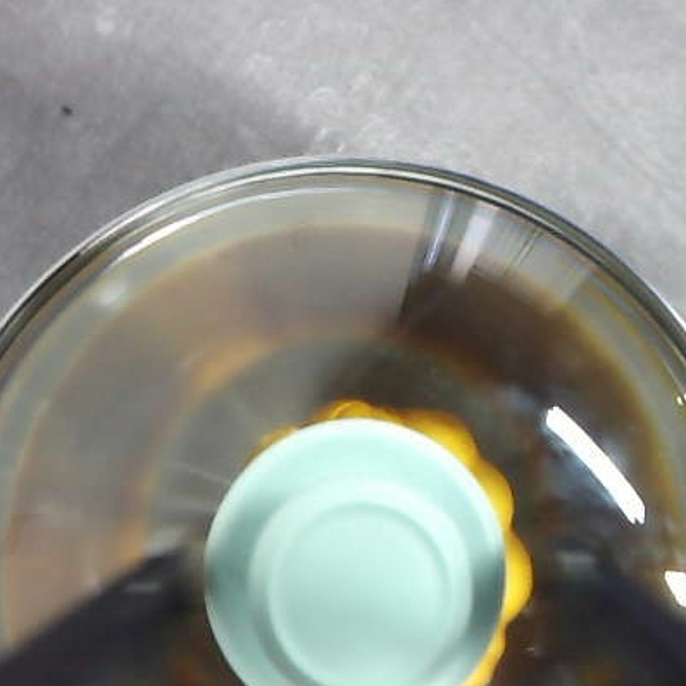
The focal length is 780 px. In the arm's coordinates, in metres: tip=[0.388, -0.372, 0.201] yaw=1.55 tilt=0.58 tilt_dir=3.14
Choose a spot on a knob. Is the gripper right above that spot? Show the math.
Knob: pixel (355, 573)
Spot straight below the gripper: (374, 564)
Gap right in the picture: about -0.003 m
Gap up in the picture: about 0.000 m
Picture right, in the arm's axes = (cos(yaw), sin(yaw)) = (cos(1.55), sin(1.55)) = (0.021, 1.000)
Picture up, in the arm's axes = (-sin(yaw), cos(yaw)) = (-1.000, 0.021)
Move = gap right * picture right + gap up * picture up = -0.003 * (0.021, 1.000) + 0.000 * (-1.000, 0.021) = (0.000, -0.003) m
Goal = tip + move = (0.388, -0.372) + (0.000, -0.003) = (0.388, -0.375) m
Length of the move = sqrt(0.000^2 + (-0.003)^2) = 0.003 m
Lined up (within 0.02 m)? 0.003 < 0.02, so yes
